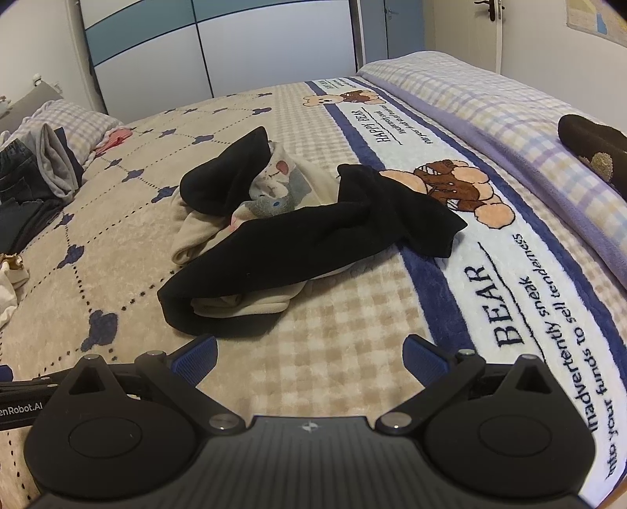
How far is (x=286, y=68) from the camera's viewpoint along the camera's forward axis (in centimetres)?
138.4

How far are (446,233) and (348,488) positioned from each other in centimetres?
27.1

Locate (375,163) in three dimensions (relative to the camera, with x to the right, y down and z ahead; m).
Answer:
(0.103, -0.159, 0.426)

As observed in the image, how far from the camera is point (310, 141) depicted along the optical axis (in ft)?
1.733

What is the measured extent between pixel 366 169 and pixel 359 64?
153.0 centimetres

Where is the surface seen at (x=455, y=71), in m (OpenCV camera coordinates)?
(0.510, -0.683, 0.756)

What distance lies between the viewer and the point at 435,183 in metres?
0.361

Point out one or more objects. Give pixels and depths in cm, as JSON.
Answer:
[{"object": "crumpled black-and-cream garment", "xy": [298, 235], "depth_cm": 24.2}]

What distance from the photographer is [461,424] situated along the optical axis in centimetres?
5.1

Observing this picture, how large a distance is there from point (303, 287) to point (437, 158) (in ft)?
1.071

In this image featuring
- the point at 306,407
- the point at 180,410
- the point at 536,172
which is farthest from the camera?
the point at 536,172

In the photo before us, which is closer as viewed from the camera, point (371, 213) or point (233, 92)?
point (371, 213)

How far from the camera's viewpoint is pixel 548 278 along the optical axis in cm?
22.6

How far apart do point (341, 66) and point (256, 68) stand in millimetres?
487

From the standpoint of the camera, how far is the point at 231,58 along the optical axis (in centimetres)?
130.4

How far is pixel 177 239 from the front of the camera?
0.998 feet

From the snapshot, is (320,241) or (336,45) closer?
(320,241)

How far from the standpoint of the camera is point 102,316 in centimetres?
27.0
